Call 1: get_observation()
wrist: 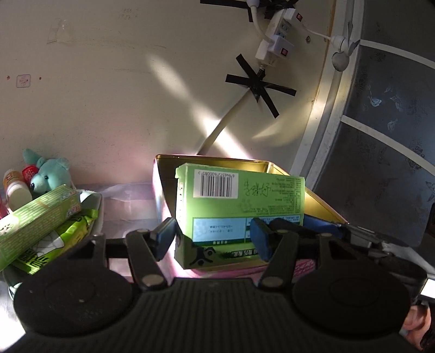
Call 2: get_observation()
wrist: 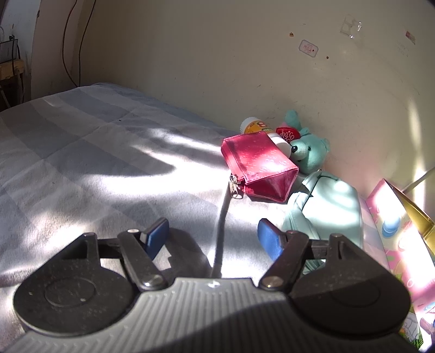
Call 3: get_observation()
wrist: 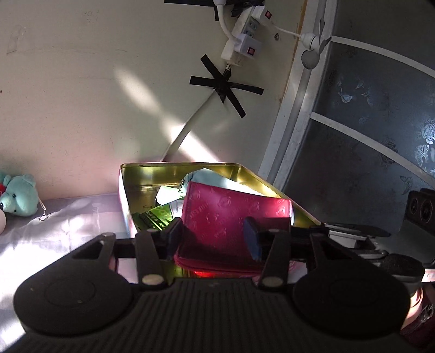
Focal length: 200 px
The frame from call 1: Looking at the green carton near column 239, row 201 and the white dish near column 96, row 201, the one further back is the white dish.
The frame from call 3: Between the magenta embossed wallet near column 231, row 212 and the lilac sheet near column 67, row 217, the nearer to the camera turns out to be the magenta embossed wallet.
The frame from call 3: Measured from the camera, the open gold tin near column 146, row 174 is 0.42 m away.
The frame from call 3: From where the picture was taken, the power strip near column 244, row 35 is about 0.33 m away.
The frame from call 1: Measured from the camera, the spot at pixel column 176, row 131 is 0.42 m away.
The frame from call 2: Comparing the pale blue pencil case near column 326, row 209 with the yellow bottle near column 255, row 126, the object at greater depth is the yellow bottle.
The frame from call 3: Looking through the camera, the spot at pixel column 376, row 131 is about 0.41 m away.
